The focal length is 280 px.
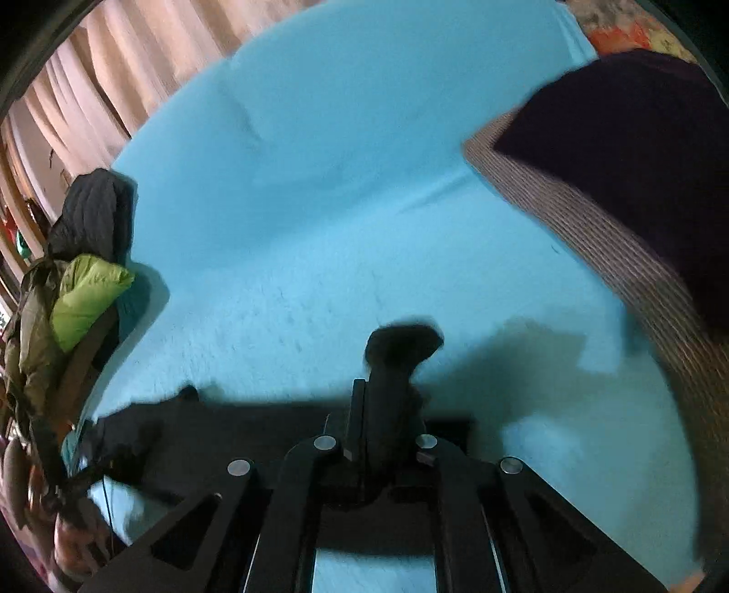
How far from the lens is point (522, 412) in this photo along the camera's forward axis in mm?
171

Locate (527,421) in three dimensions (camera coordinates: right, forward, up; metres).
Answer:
(0.112, 0.165, -0.079)

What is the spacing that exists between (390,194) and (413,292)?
260 millimetres

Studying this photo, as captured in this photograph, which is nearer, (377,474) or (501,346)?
(377,474)

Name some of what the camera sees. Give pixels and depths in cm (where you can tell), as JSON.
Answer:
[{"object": "pants", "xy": [401, 347]}, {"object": "blanket", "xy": [319, 183], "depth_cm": 48.3}]

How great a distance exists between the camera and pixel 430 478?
72 mm

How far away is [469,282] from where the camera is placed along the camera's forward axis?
0.908ft

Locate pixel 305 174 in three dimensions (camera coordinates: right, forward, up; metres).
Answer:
(-0.120, 0.474, 0.252)

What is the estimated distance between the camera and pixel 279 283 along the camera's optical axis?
424 millimetres

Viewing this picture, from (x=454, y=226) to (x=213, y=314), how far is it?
42.2cm

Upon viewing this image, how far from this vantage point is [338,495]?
6.8 centimetres

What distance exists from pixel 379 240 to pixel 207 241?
44.5cm

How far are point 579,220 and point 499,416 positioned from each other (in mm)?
207

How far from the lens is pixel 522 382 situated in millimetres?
186

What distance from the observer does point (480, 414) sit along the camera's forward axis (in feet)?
0.604

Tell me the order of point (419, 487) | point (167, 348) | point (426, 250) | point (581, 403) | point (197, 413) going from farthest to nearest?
point (167, 348) > point (426, 250) > point (197, 413) > point (581, 403) > point (419, 487)

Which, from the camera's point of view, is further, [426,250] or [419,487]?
[426,250]

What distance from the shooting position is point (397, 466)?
0.078 m
